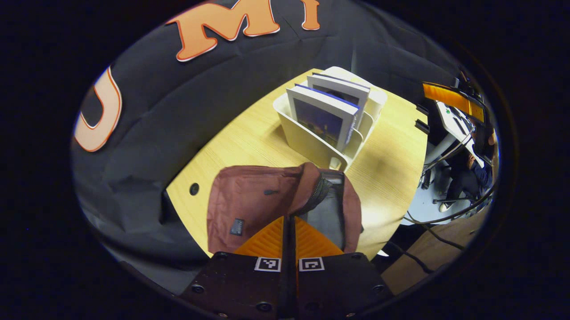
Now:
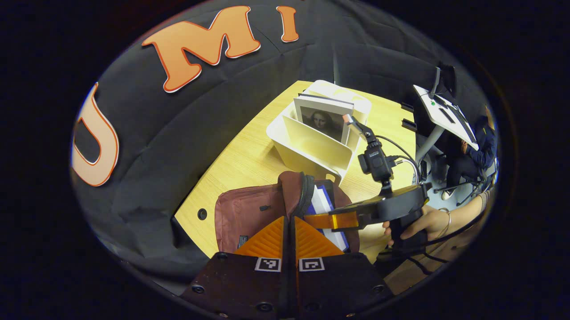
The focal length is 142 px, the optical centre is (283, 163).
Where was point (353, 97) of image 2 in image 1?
[369, 86]
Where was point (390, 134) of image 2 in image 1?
[402, 131]
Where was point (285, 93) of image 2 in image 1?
[299, 77]
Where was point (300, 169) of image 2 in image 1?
[306, 152]
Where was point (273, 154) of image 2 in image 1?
[278, 132]
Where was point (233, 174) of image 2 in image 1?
[232, 150]
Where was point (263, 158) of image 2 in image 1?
[267, 137]
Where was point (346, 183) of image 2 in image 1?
[351, 173]
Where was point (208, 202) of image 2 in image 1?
[202, 177]
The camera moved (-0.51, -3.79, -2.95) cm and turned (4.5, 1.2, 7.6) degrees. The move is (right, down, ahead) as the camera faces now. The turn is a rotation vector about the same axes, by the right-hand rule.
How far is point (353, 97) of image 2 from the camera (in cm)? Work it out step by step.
Match in image 1: (369, 86)
Lens distortion: too large to triangulate
Depth ≈ 43.8 cm
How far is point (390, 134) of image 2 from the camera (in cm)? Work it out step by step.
Match in image 1: (402, 131)
Lens distortion: too large to triangulate
Depth ≈ 49.4 cm
